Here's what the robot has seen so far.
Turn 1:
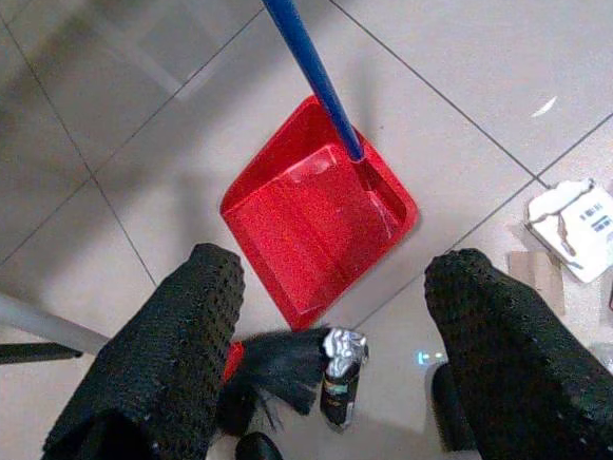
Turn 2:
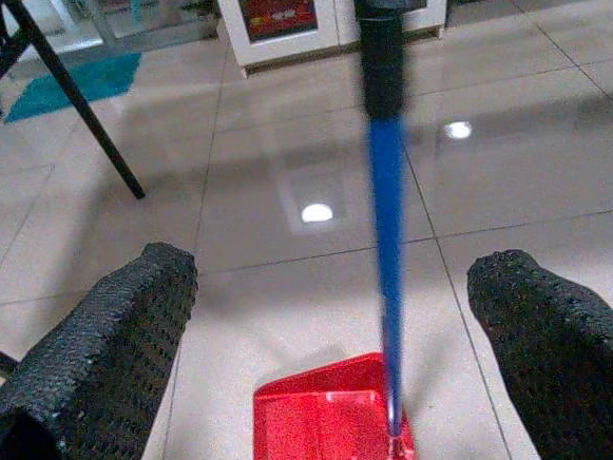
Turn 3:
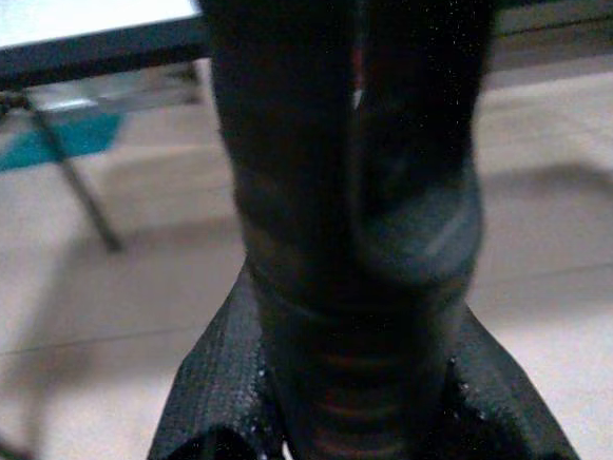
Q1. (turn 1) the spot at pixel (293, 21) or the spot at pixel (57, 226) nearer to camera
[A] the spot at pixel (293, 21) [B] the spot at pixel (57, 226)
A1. A

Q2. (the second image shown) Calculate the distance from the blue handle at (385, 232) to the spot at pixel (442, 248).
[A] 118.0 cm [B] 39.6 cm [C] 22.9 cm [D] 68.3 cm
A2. D

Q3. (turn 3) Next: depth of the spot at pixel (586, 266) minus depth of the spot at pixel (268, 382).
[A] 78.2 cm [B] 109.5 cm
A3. A

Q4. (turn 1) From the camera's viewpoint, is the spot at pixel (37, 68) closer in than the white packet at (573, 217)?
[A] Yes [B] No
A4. B

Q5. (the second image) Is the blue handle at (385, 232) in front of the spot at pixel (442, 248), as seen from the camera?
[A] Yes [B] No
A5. A

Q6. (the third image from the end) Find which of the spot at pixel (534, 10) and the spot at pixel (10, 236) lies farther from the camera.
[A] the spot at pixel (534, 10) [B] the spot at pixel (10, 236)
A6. B

